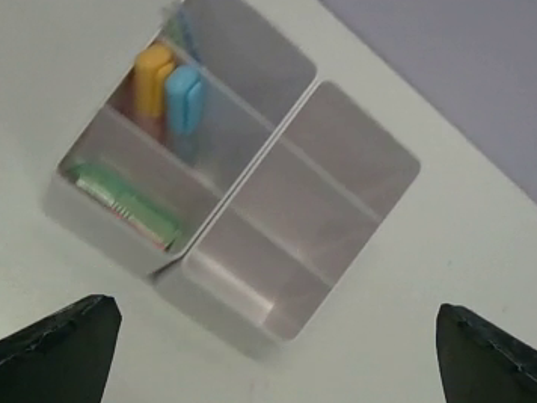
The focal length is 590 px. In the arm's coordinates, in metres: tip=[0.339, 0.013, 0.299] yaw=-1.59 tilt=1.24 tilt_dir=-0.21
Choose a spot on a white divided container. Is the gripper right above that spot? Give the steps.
White divided container: pixel (269, 258)
Where the gripper would land: (69, 387)
Gap right in the picture ≈ 0.109 m
Gap up in the picture ≈ 0.088 m
Picture right, in the arm's axes = (cos(yaw), sin(yaw)) = (cos(-1.59), sin(-1.59)) = (-0.019, -1.000)
Picture up, in the arm's axes = (-sin(yaw), cos(yaw)) = (1.000, -0.019)
Move = gap right · picture right + gap up · picture up = 0.109 · (-0.019, -1.000) + 0.088 · (1.000, -0.019) = (0.086, -0.111) m
Target = tip + move = (0.339, 0.013) + (0.086, -0.111) = (0.425, -0.098) m
Length of the move = √(0.086² + (-0.111)²) = 0.140 m
Lined up (within 0.02 m)? 0.140 ≥ 0.02, so no
